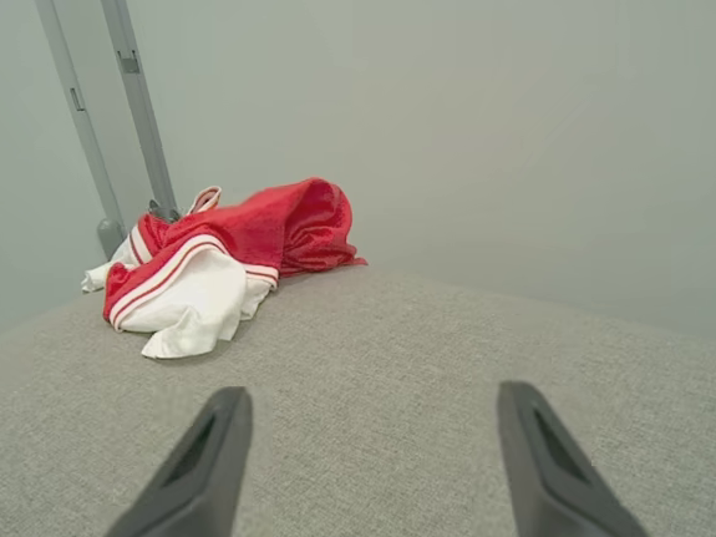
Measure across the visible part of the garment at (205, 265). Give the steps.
Real size: about 20.8 cm
Opposite edges: (110, 324), (337, 186)
Size in pixels = sqrt((337 - 110)^2 + (324 - 186)^2) = 266 px
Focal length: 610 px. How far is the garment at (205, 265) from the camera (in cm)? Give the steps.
Depth = focal length * real size / size in pixels = 610 * 20.8 / 266 = 47.7 cm
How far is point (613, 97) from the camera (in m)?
0.590
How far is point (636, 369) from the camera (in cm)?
33.3
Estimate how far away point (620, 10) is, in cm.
55.3
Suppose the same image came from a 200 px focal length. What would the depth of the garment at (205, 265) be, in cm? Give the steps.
Depth = focal length * real size / size in pixels = 200 * 20.8 / 266 = 15.6 cm
